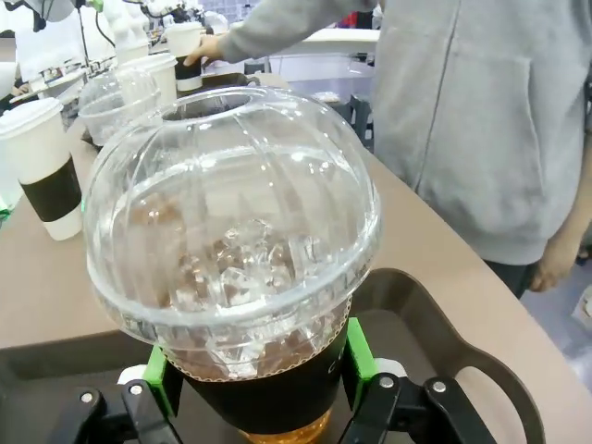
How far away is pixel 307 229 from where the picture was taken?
0.082 m

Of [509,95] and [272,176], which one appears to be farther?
[509,95]

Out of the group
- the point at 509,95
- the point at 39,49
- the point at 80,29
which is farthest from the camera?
the point at 80,29

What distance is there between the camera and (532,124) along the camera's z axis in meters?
0.298

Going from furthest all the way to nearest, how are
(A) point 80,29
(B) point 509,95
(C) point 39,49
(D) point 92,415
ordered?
(A) point 80,29 → (C) point 39,49 → (B) point 509,95 → (D) point 92,415

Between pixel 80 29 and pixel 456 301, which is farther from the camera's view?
pixel 80 29

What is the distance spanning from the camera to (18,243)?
0.346m

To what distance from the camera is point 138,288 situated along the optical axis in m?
0.075

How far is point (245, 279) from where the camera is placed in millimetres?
77

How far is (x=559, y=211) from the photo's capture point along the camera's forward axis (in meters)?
0.350

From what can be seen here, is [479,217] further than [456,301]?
Yes

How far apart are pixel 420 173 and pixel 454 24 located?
8.43 inches

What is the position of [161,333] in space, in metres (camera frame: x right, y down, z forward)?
(-0.032, 0.024, 0.073)

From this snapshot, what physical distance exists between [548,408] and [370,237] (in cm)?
23.2

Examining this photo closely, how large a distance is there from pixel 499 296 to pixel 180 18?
2644 millimetres

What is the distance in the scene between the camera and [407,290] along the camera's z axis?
25.1cm

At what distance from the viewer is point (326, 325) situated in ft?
0.298

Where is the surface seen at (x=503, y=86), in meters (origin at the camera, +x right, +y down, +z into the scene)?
(0.233, -0.162, 0.302)

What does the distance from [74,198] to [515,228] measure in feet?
1.819

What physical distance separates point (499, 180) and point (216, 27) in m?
2.432

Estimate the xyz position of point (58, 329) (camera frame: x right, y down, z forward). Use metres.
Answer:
(-0.220, 0.092, 0.246)

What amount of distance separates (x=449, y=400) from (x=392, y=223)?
284mm

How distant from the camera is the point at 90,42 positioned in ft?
6.273
